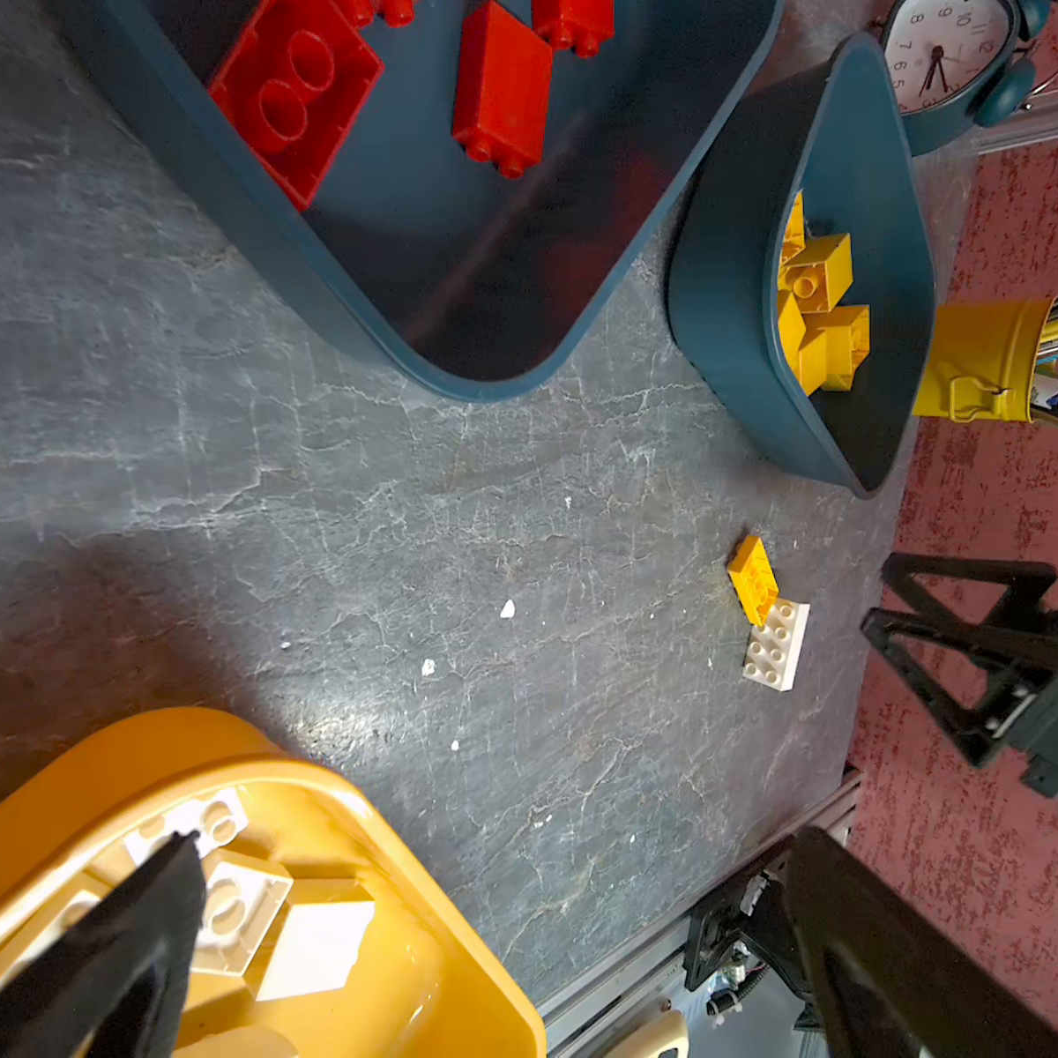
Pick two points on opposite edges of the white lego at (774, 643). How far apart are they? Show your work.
Actual size ≈ 6.3 cm
Edge pixels: (765, 685), (785, 600)
Size in pixels = √((785 - 765)² + (685 - 600)²) = 87 px
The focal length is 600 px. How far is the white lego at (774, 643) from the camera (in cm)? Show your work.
Depth = focal length · actual size / size in pixels = 600 · 6.3 / 87 = 43.4 cm
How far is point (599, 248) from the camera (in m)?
0.20
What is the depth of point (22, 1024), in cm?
6.1
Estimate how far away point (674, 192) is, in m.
0.21
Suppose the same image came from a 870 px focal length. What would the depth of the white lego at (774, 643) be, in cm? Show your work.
Depth = focal length · actual size / size in pixels = 870 · 6.3 / 87 = 63.0 cm
